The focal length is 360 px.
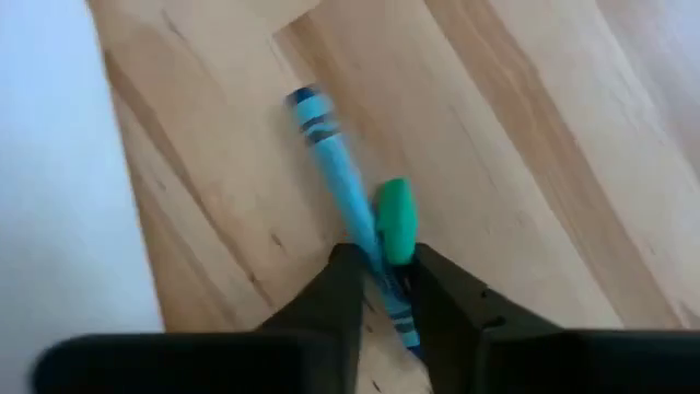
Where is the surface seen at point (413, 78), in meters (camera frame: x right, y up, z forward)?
(0.015, 0.030, 0.091)

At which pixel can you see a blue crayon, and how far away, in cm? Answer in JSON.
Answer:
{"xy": [340, 174], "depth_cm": 8.7}

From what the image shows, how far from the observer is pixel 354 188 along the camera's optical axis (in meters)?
0.088

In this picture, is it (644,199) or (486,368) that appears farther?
(644,199)

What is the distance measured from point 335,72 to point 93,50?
0.059 meters

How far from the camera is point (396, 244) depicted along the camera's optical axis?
8.8cm

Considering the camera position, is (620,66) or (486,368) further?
(620,66)

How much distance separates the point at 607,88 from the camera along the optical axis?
9.3cm

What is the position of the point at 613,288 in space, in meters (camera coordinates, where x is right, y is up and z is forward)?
(0.072, -0.026, 0.099)

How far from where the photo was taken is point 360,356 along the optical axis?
0.096 meters

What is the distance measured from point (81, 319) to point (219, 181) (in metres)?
0.048

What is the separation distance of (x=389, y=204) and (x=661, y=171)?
76mm

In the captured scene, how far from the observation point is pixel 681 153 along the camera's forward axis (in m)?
0.096

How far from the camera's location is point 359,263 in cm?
8.9

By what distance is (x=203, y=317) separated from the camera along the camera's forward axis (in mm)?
95

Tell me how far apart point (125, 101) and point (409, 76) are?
7.2 centimetres

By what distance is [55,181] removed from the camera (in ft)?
0.266
